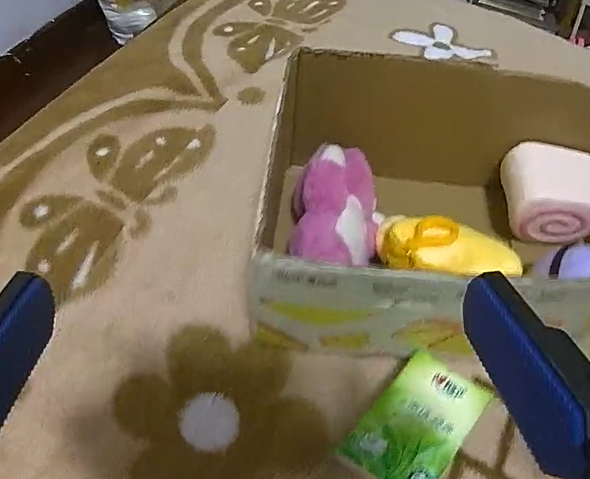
Could you estimate how far the cardboard box at (440, 125) is from the camera? Measure in m. Answer in JSON. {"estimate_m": 0.311}
The green tissue pack at (414, 426) from the blanket at (124, 411), distance? Measure in m. Answer in JSON. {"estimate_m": 0.156}
I want to know how far the point at (475, 51) is from the camera. Measure in m. Answer in JSON. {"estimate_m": 0.478}
I'd like the distance from the camera to the green tissue pack at (414, 426). Measure in m. Answer in JSON. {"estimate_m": 0.237}
How far away does the blanket at (124, 411) sit from the point where this was shot? Measure in m. Answer in JSON. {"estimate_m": 0.256}
Out of the point at (285, 316) and the point at (407, 18), which one is the farther away? Answer in JSON. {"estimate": "point at (407, 18)"}
